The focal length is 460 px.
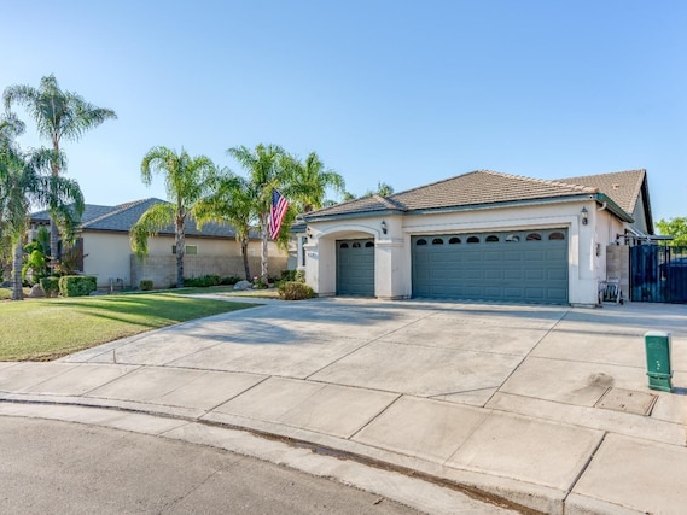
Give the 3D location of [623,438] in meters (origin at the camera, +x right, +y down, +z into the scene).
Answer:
(3.14, 2.03, 5.08)

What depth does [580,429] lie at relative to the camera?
5.34 m

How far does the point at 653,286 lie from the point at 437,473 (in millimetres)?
14845

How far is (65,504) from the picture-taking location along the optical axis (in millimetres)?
4184

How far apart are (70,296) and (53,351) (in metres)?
13.2

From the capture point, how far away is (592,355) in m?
8.17

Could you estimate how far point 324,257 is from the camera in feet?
64.4

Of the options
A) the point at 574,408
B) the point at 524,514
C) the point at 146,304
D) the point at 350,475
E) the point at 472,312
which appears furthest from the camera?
the point at 146,304

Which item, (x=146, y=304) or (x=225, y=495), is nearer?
(x=225, y=495)

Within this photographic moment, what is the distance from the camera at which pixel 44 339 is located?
11.5m

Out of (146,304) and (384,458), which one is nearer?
(384,458)

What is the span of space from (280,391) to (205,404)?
115cm

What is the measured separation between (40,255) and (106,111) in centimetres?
850

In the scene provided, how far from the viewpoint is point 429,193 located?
734 inches

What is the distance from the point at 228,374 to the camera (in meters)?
8.34

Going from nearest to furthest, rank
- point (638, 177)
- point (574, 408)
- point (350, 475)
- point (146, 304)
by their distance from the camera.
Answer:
point (350, 475)
point (574, 408)
point (146, 304)
point (638, 177)

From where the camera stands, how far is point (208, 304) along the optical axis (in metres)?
16.3

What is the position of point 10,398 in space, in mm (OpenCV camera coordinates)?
(-5667, 2404, 7851)

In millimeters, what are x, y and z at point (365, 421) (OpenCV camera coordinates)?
(289, 2170, 6040)

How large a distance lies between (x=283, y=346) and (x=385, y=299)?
7.88m

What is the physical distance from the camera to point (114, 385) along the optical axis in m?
8.21

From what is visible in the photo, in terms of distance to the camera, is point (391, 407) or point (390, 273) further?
point (390, 273)

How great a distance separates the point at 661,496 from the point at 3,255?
85.3 feet
